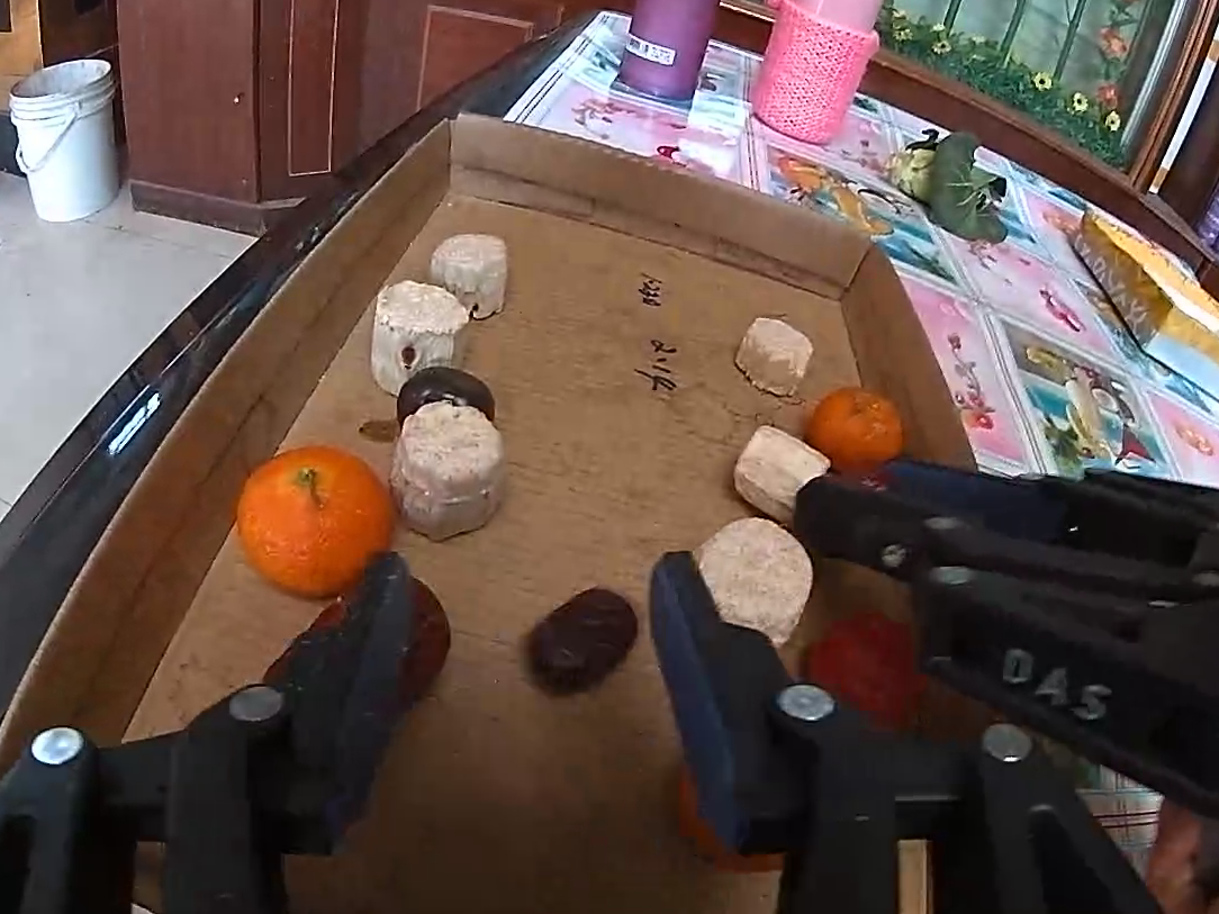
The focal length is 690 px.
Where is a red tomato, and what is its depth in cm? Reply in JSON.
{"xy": [863, 659], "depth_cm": 14.1}
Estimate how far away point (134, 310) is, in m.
1.309
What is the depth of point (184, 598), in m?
0.145
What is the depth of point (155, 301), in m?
1.340
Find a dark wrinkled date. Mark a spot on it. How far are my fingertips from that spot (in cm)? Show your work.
Where the fingertips would meet: pixel (530, 568), depth ≈ 13.1 cm
Dark wrinkled date: pixel (581, 639), depth ≈ 14.4 cm
Ahead = object depth - fingertip depth = 14.4 - 13.1 = 1.3 cm
Right of the fingertips ≈ 1.1 cm
Down from the fingertips ≈ 2.0 cm
Total distance = √(ahead² + right² + down²) = √(1.3² + 1.1² + 2.0²) = 2.6 cm
